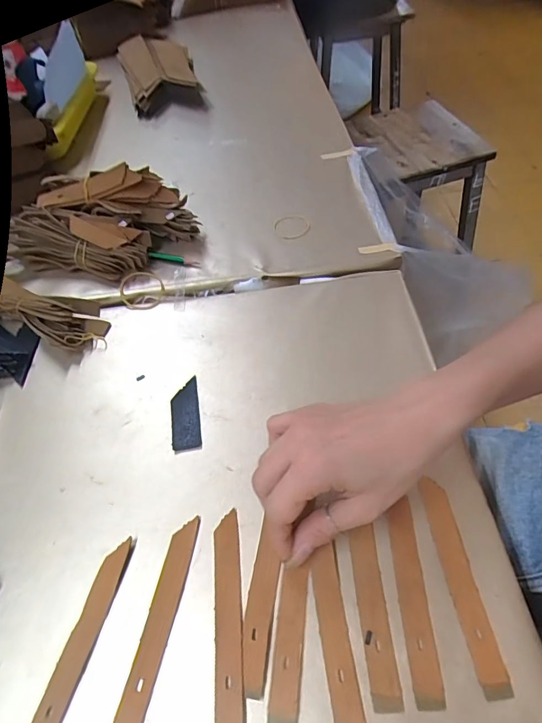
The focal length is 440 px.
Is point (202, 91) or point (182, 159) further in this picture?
point (202, 91)

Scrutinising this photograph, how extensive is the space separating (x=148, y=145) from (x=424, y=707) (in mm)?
677

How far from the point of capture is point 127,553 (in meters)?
0.298

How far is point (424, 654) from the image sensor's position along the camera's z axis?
10.04 inches

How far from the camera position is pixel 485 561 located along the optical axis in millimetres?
282

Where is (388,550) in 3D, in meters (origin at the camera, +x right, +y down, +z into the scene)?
(0.076, 0.122, 0.286)

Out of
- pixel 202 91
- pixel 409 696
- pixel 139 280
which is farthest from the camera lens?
pixel 202 91

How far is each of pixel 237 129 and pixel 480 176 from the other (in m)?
0.617

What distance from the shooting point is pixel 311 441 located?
0.821 ft

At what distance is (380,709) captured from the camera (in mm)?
242

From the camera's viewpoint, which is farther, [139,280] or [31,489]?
[139,280]

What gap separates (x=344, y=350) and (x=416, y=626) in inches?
8.37

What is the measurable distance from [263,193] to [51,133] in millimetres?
274

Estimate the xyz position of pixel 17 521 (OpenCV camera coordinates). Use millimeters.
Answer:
(-183, 116, 320)

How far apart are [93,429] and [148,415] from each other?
0.046 meters

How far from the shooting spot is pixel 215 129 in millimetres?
638

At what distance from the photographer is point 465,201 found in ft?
3.349

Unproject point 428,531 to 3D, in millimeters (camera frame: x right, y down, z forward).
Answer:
(104, 112, 293)

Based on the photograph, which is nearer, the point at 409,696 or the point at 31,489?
the point at 409,696

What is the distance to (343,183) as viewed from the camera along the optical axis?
0.551 meters

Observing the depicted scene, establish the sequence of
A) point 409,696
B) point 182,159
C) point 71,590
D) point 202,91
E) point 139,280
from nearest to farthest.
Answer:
point 409,696 < point 71,590 < point 139,280 < point 182,159 < point 202,91

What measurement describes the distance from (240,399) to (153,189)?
24.1cm

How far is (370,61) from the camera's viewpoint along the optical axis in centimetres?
237.0
